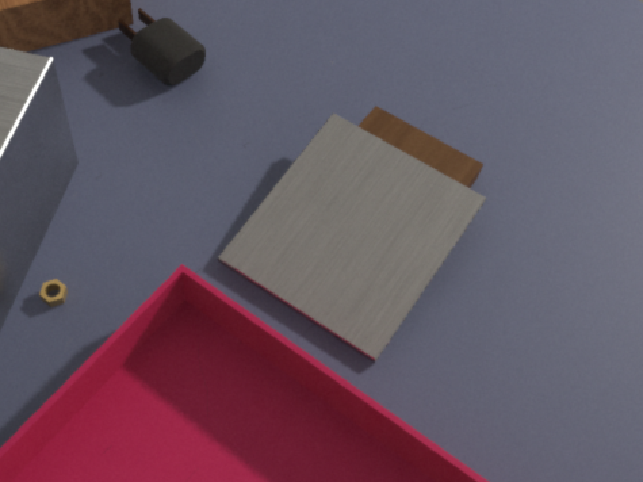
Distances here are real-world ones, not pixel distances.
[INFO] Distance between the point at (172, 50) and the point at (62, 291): 133 millimeters
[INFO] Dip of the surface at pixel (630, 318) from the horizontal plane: 0 deg
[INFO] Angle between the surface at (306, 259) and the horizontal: 9 deg
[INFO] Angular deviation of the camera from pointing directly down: 34 deg
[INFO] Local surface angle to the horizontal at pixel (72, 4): 90 deg
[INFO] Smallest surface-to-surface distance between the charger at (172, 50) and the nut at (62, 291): 117 millimeters
